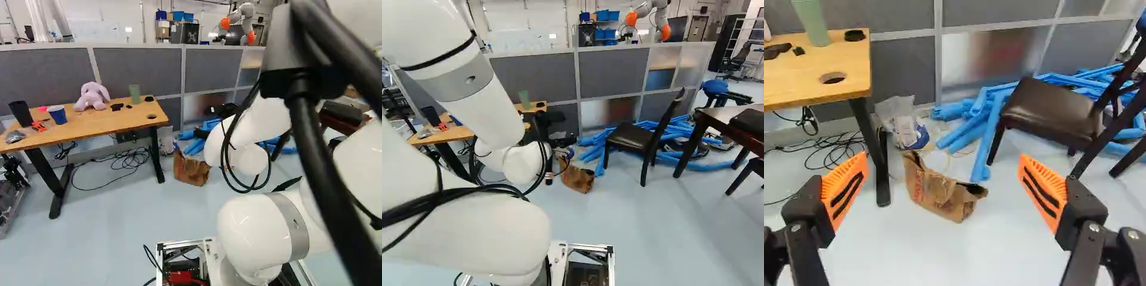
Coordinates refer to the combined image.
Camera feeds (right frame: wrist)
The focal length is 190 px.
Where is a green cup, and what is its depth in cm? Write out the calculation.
Pixel: (812, 20)
Opposite edges: (802, 24), (823, 17)
Span in the image = √((823 − 802)² + (24 − 17)²) = 22 px
Real span ≈ 8.2 cm
Distance = focal length × real span ÷ span in the image = 190 × 8.2 ÷ 22 = 70.8 cm
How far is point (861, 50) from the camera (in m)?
0.74
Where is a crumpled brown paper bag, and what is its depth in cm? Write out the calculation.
Pixel: (940, 186)
Opposite edges: (905, 171), (974, 208)
Span in the image = √((974 − 905)² + (208 − 171)²) = 78 px
Real span ≈ 36.4 cm
Distance = focal length × real span ÷ span in the image = 190 × 36.4 ÷ 78 = 88.7 cm
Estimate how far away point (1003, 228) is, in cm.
90.7
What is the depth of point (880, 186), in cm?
101.3
